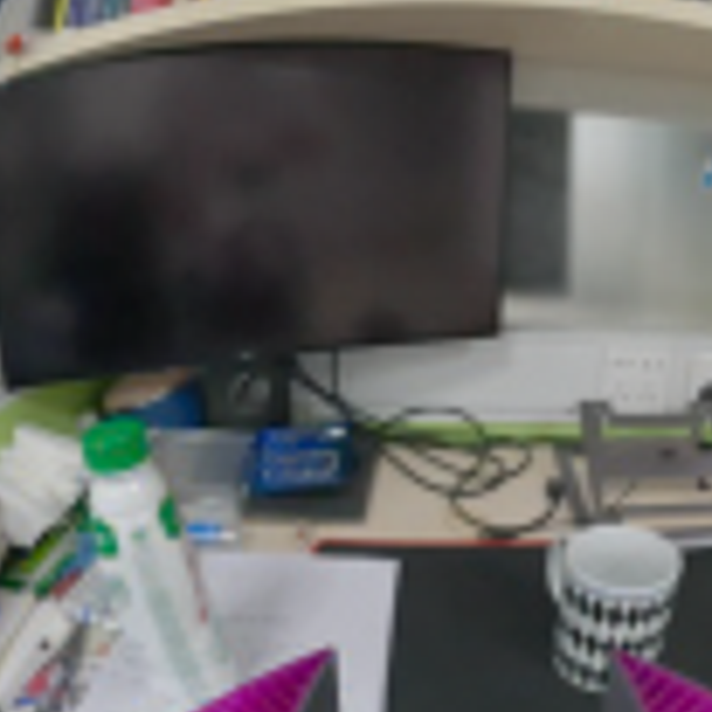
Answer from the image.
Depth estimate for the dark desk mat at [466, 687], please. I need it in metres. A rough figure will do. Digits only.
0.37
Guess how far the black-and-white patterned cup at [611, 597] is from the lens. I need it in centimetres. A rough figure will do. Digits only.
32
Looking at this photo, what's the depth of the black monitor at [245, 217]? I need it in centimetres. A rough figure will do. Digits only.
60
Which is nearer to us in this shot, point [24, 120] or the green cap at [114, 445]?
green cap at [114, 445]
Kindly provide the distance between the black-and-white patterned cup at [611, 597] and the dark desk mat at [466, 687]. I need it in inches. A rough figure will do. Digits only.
5
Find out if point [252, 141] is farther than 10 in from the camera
yes
